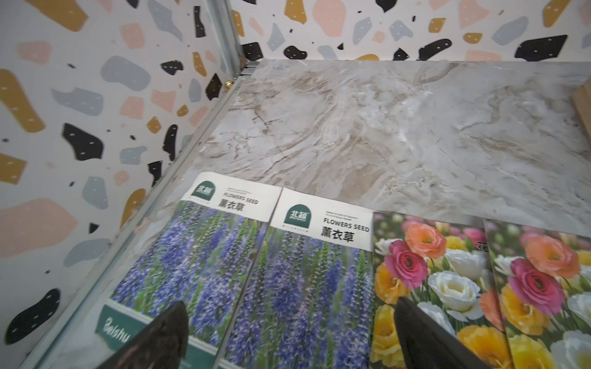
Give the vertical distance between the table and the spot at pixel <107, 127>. about 4.8 centimetres
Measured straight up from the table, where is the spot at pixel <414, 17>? about 5.0 centimetres
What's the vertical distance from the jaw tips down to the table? about 7.6 centimetres
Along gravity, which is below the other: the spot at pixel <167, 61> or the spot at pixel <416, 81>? the spot at pixel <416, 81>
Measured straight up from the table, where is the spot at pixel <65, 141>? about 6.3 centimetres
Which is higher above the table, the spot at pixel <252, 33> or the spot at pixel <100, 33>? the spot at pixel <100, 33>
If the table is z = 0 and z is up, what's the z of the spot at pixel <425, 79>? about 0.0 centimetres
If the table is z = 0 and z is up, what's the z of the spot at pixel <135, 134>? about 2.1 centimetres
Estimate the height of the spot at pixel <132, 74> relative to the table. about 7.3 centimetres
